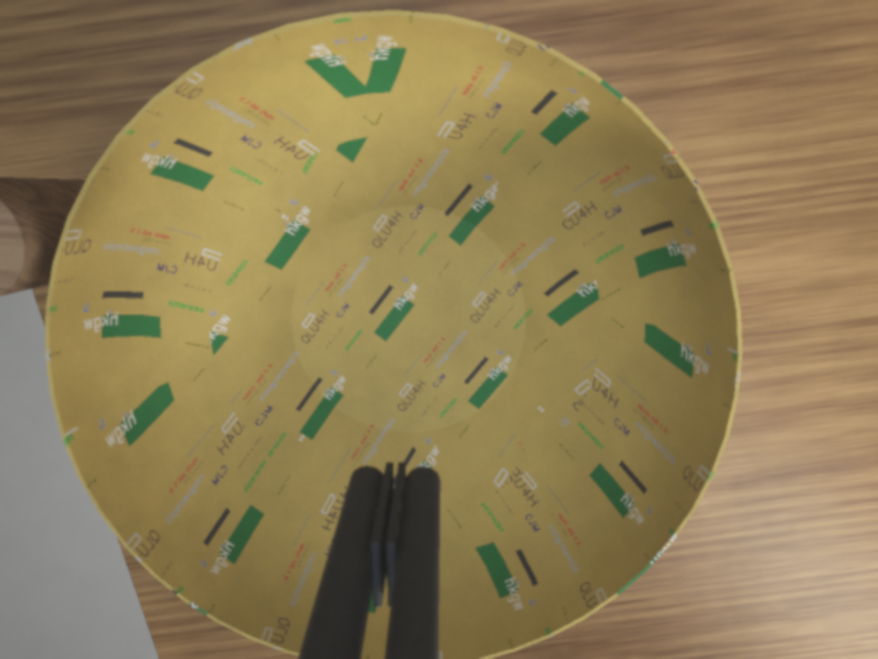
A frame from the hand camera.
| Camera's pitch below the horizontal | 75 deg |
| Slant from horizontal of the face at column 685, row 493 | 88 deg |
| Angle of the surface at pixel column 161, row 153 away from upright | 10 deg |
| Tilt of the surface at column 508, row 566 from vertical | 18 deg |
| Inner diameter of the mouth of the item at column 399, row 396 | 19 centimetres |
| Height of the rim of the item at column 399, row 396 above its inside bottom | 8 centimetres |
